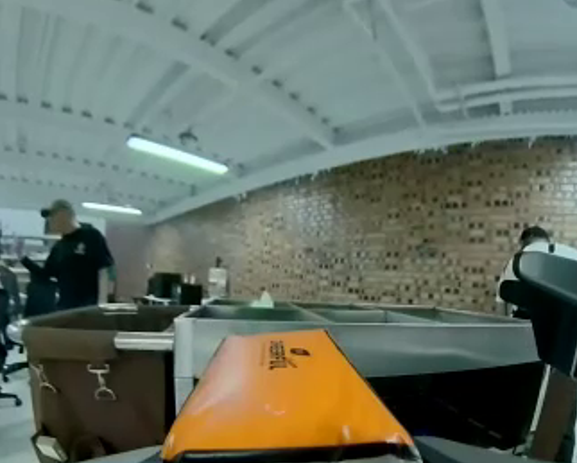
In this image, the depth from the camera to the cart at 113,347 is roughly 1.0 feet.
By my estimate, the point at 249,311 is 1.8 feet from the camera.
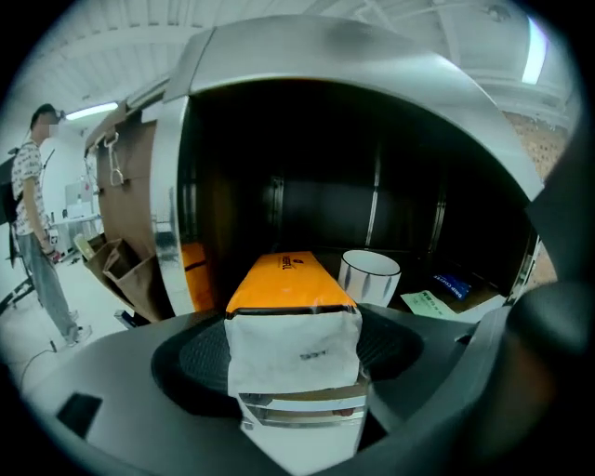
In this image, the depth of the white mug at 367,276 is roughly 0.4 feet.
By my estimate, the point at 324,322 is 0.3 feet from the camera.
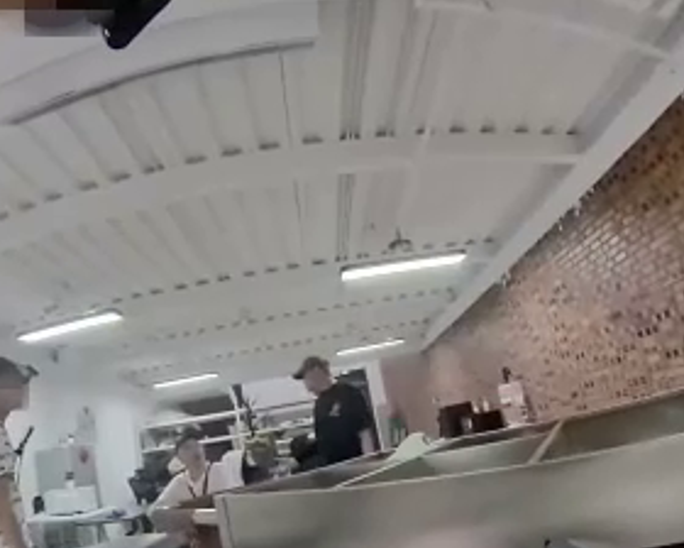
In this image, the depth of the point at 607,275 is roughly 8.0 feet.
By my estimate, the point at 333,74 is 6.5 feet from the camera.
